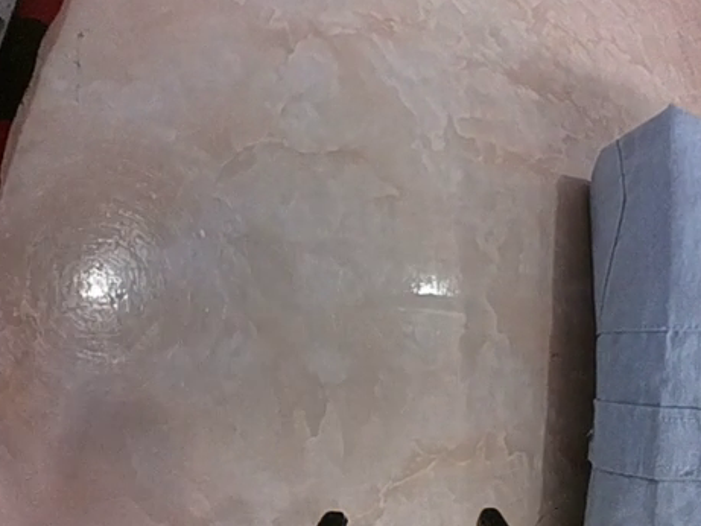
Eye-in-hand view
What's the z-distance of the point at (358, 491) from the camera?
About 7.5 in.
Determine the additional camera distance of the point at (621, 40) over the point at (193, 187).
About 6.0 in.
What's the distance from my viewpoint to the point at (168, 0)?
About 7.7 in.
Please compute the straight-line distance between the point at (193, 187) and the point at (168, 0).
About 3.2 in.
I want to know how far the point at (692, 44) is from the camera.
About 16.1 in.
